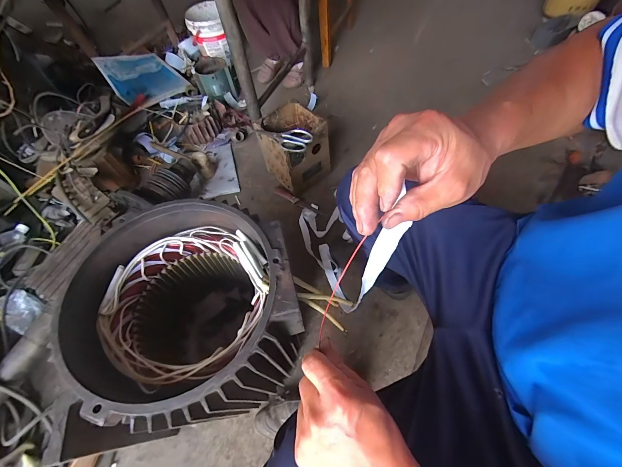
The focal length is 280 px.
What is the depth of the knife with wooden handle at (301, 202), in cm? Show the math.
Endpoints: (274, 188), (323, 214)
Physical span: about 21.1 cm
Span in the image = sqrt((323 - 274)^2 + (214 - 188)^2) = 55 px
Distance from the camera = focal length * physical span / span in the image = 280 * 21.1 / 55 = 107.4 cm
